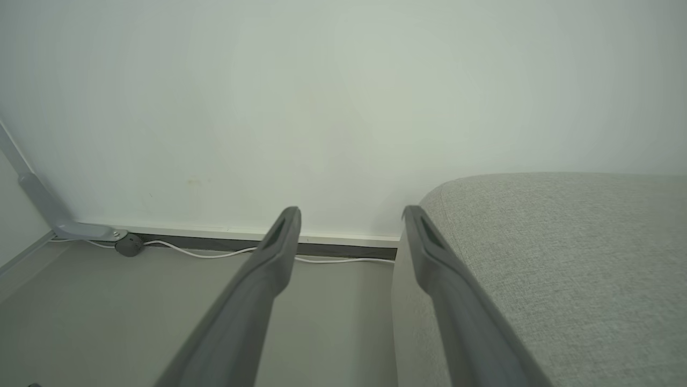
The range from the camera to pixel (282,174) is 577 millimetres.
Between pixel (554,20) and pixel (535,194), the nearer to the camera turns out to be pixel (535,194).
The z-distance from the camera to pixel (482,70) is 428 millimetres.
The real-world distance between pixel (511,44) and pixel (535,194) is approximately 260 millimetres.
